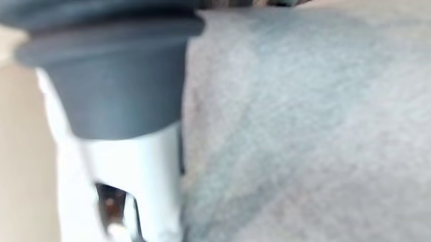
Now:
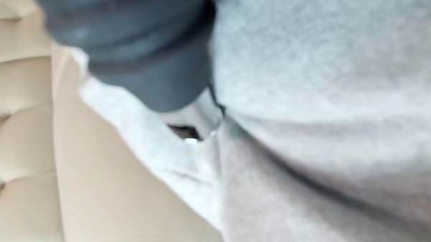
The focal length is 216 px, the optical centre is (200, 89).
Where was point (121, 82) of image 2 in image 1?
moved
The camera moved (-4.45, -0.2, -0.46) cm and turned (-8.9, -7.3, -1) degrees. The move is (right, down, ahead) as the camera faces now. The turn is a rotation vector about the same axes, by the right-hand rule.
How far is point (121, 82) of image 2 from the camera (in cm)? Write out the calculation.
Same point in image 1: it moved, so can't triangulate
Depth by eye: about 8.4 cm
